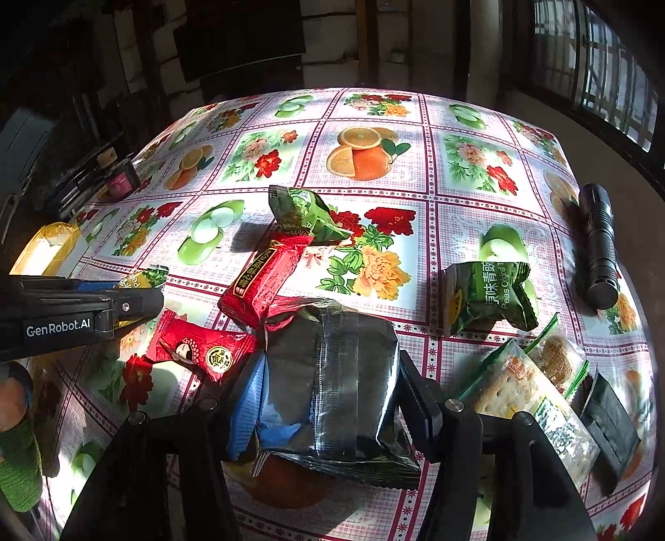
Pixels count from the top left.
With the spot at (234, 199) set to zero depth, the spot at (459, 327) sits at -11 centimeters.
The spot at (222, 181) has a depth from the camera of 26 centimeters.
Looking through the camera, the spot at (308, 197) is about 15 centimeters away.
